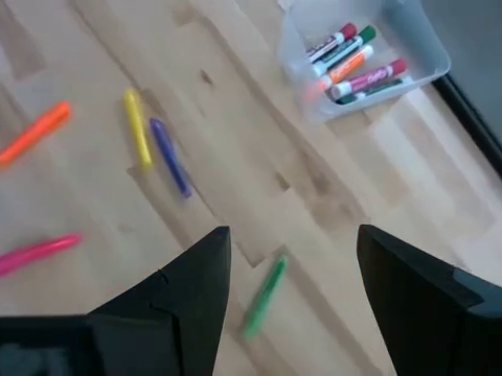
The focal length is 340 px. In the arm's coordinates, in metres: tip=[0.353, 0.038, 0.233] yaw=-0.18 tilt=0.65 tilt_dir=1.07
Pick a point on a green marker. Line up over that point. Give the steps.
Green marker: pixel (265, 295)
Where the gripper would land: (222, 263)
Offset right in the image ≈ 0.044 m
Offset up in the image ≈ -0.031 m
Image right, in the arm's axes = (cos(yaw), sin(yaw)) = (cos(-0.18), sin(-0.18)) = (0.984, -0.179)
Image up, in the arm's axes = (-sin(yaw), cos(yaw)) = (0.179, 0.984)
Move = offset right × image right + offset up × image up = 0.044 × (0.984, -0.179) + (-0.031) × (0.179, 0.984) = (0.038, -0.038) m
New position = tip + move = (0.353, 0.038) + (0.038, -0.038) = (0.391, 0.000) m
Distance to move = √(0.038² + (-0.038)²) = 0.054 m
Lined up before the move (within 0.02 m)? 0.054 ≥ 0.02, so no
